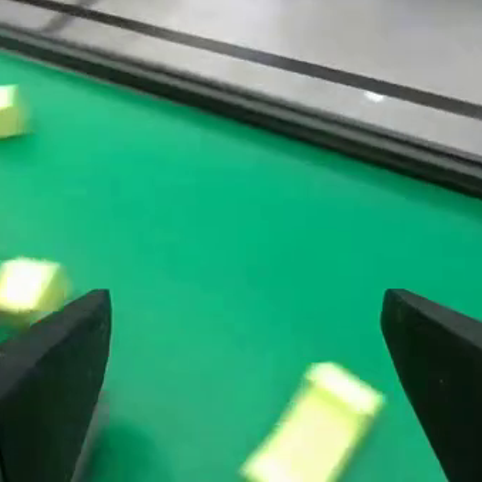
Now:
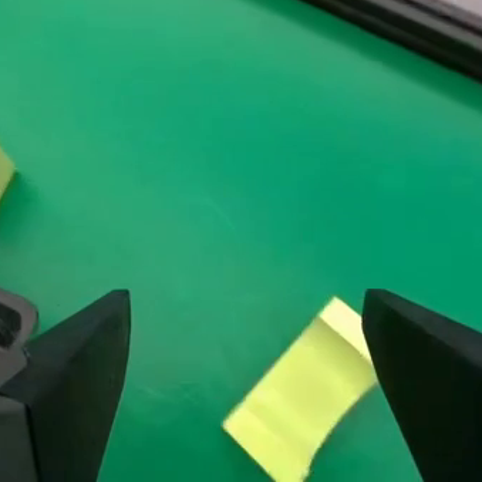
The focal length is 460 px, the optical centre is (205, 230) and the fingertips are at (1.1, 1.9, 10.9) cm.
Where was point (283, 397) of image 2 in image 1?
[290, 446]
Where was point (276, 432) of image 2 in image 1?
[286, 475]
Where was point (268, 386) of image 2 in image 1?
[276, 437]
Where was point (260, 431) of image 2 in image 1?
[272, 474]
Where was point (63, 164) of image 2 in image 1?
[111, 279]
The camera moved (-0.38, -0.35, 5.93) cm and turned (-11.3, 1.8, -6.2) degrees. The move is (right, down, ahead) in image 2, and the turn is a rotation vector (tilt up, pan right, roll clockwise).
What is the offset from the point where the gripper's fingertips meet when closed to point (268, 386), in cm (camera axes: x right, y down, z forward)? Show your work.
Match in image 1: (276, 437)
Lens distortion: small
Without the rotation = (276, 437) rotated by (11.3, -1.8, 6.2) degrees = (241, 340)
Shift in y = 340 - 386 = -46 px
Pixels from centre = 340 - 230 = 110 px
Depth = (focal length * move down - pixels from centre * move ahead) / shift = (460 * (-0.35) - 110 * 5.93) / (-46) = (-161 - 652.3) / (-46) = -813.3 / (-46) = 17.7 cm
Right of the camera = (x - centre x) * depth / focal length = (268 - 205) * 17.7 / 460 = 2.4 cm
Down from the camera = (y - centre y) * depth / focal length = (386 - 230) * 17.7 / 460 = 6.0 cm
Offset = (right, down, depth) - fingertips = (2.4, 6.0, 17.7) - (1.1, 1.9, 10.9) = (1.3, 4.1, 6.8) cm
Would the fingertips close on that exact spot? no
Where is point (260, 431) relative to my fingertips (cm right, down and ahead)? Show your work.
Match in image 1: (272, 474)
Lens distortion: small
Without the rotation = (272, 474) rotated by (11.3, -1.8, 6.2) degrees = (233, 372)
Shift in y = 372 - 431 = -59 px
Pixels from centre = 372 - 230 = 142 px
Depth = (focal length * move down - pixels from centre * move ahead) / shift = (460 * (-0.35) - 142 * 5.93) / (-59) = (-161 - 842.06) / (-59) = -1003.06 / (-59) = 17.0 cm
Right of the camera = (x - centre x) * depth / focal length = (260 - 205) * 17.0 / 460 = 2.0 cm
Down from the camera = (y - centre y) * depth / focal length = (431 - 230) * 17.0 / 460 = 7.4 cm
Offset = (right, down, depth) - fingertips = (2.0, 7.4, 17.0) - (1.1, 1.9, 10.9) = (0.9, 5.5, 6.1) cm
Would the fingertips close on that exact spot? no
